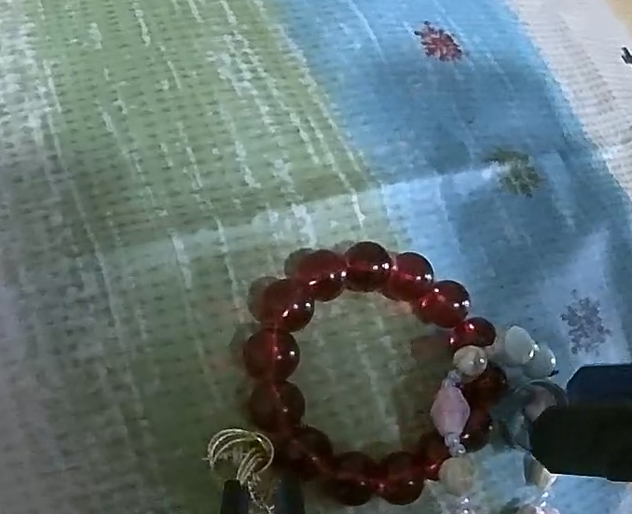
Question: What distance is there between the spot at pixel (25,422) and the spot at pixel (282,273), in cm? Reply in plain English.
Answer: approx 7.5 centimetres

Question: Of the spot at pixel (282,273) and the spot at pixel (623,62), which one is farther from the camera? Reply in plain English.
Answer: The spot at pixel (623,62), it's more distant.

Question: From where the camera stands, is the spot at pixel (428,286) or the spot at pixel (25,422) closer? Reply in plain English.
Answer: It's the spot at pixel (25,422).

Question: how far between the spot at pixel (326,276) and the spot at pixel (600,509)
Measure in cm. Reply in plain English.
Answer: approx 11.3 centimetres

